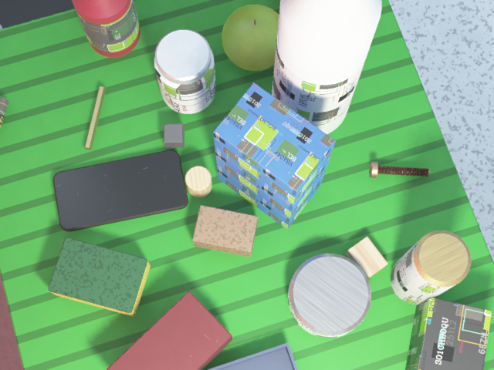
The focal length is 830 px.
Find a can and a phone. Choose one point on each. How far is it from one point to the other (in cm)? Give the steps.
Can: pixel (329, 295), depth ≈ 84.9 cm
Phone: pixel (120, 190), depth ≈ 90.5 cm
Gap across the image ≈ 24.7 cm
Depth gap = 90.5 − 84.9 = 5.6 cm
Total distance = √(gap across the image² + depth gap²) = √(24.7² + 5.6²) = 25.3 cm
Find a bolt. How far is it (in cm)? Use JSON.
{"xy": [396, 170], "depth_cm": 90.7}
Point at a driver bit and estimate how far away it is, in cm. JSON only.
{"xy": [95, 118], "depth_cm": 92.8}
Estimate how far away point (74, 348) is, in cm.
86.8
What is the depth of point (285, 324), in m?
0.875
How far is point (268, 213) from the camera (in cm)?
89.8
